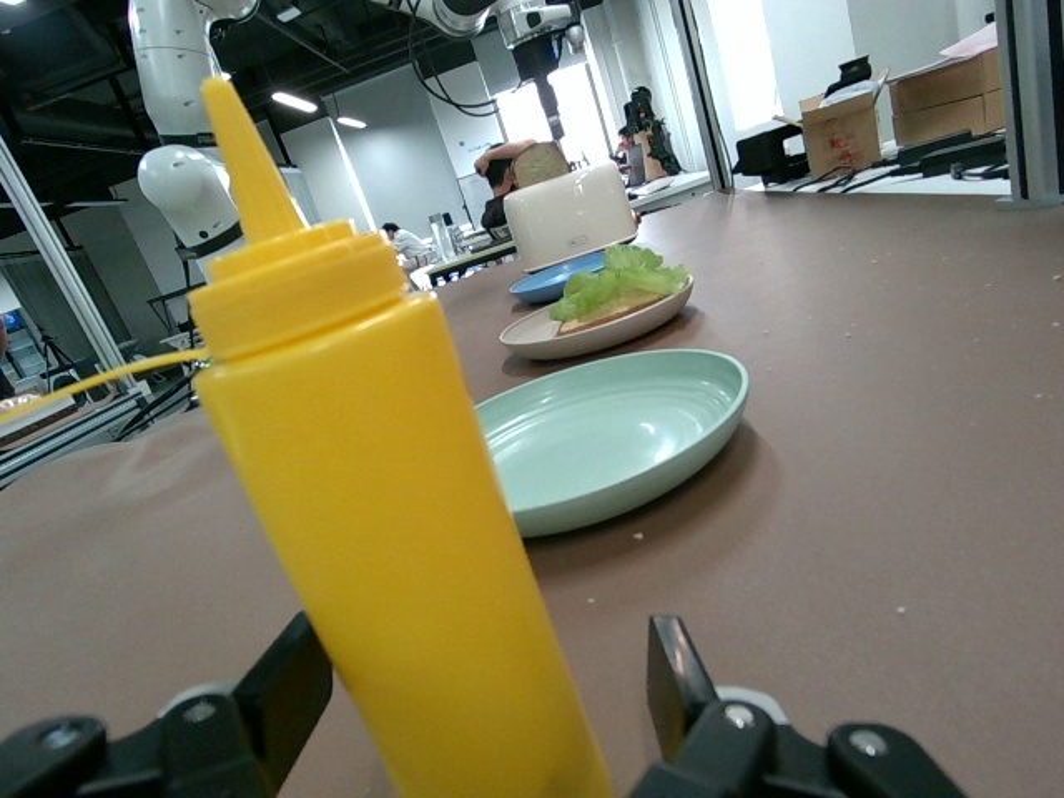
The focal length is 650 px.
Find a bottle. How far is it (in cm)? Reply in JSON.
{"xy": [411, 577], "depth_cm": 10.7}
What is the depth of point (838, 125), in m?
1.244
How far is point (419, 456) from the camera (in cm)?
10.4
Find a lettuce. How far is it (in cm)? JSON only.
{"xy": [634, 266], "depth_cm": 63.9}
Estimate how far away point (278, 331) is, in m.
0.095
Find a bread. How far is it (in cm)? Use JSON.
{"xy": [634, 300], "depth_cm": 60.5}
